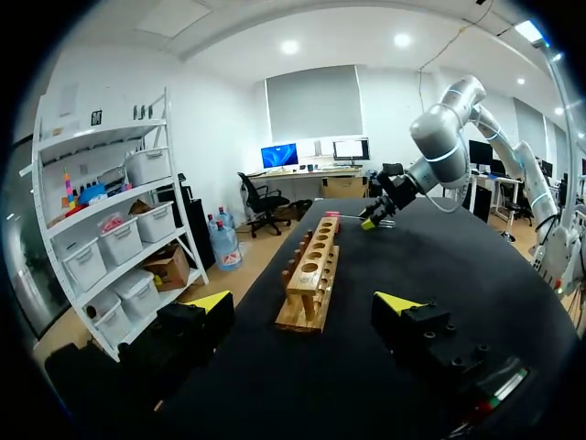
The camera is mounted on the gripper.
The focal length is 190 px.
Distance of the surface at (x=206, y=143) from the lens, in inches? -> 83in, roughly.
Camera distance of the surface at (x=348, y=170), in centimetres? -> The depth is 233cm.
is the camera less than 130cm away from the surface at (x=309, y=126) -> No.
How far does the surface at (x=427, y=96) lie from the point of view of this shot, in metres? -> Roughly 1.94m from the viewpoint.
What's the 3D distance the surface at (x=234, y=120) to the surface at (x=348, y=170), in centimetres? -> That's roughly 186cm.
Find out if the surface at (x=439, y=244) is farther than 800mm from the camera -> No.
